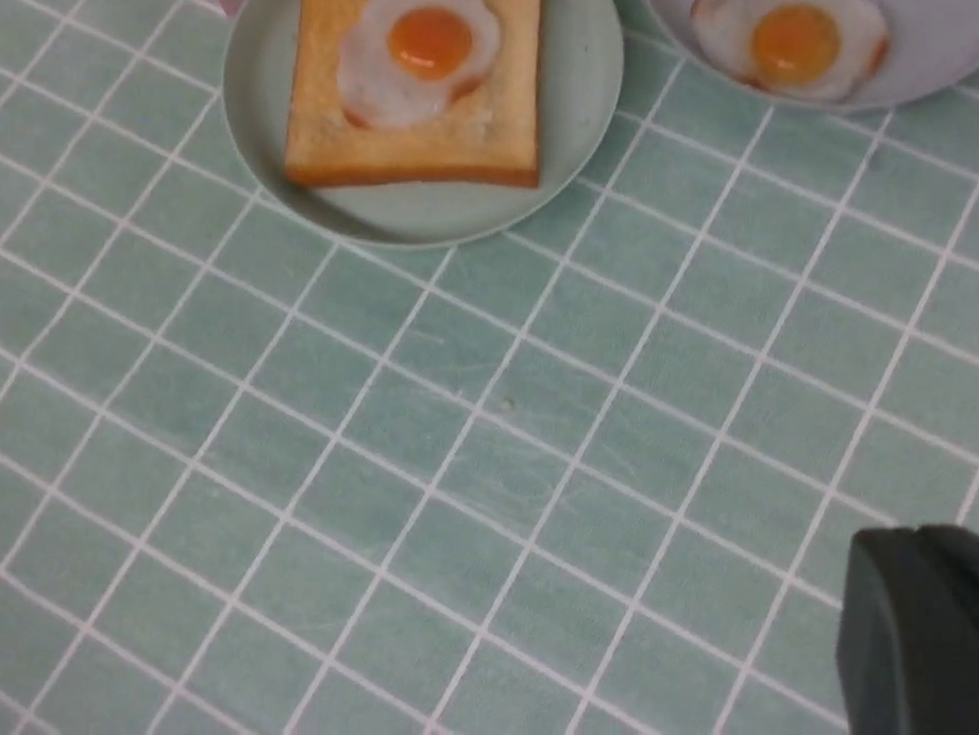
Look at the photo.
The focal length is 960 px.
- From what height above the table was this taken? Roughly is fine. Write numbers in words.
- Four hundred one millimetres
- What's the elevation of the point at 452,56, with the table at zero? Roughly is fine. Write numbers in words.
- Twenty-six millimetres
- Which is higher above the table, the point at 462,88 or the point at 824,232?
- The point at 462,88
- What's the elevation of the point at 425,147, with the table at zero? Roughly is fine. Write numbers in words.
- Twenty millimetres
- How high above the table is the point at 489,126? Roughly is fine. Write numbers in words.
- Twenty-three millimetres
